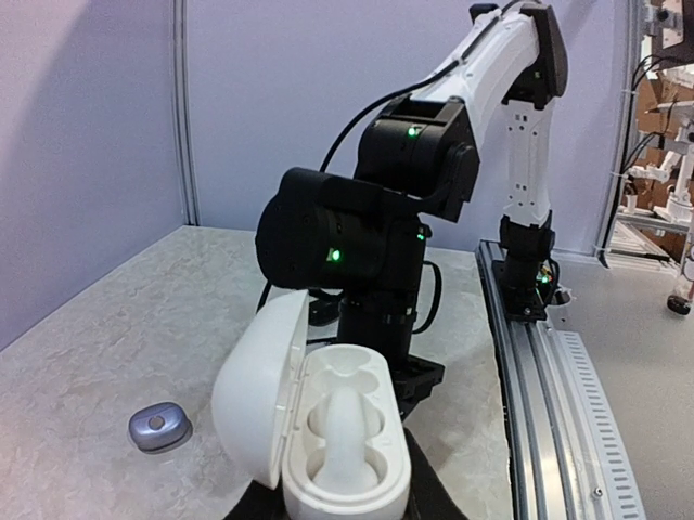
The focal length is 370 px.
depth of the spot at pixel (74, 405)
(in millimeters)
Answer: 332 mm
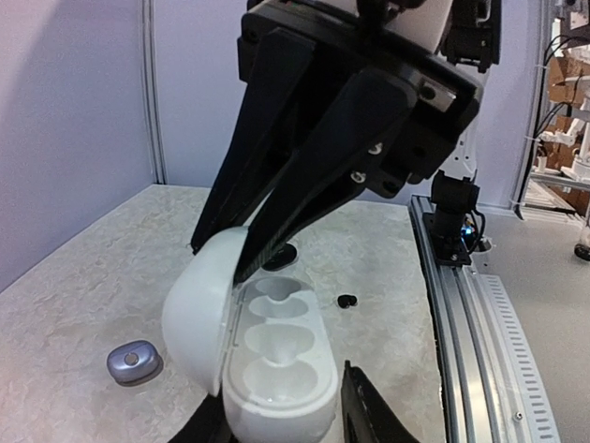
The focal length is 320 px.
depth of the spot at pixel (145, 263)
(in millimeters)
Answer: 512 mm
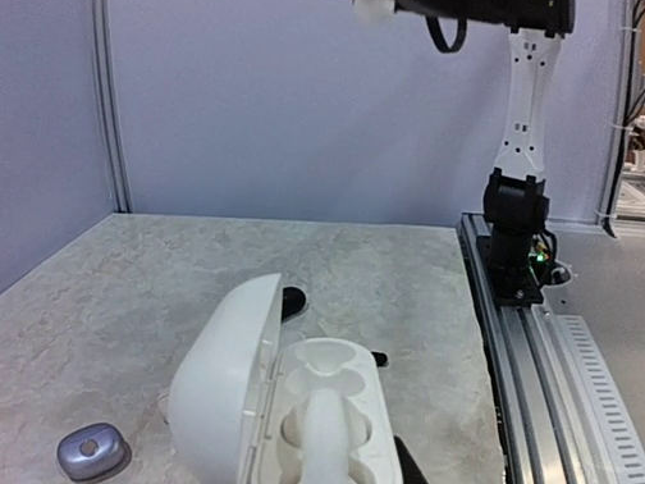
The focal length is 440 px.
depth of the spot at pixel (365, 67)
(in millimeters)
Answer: 724 mm
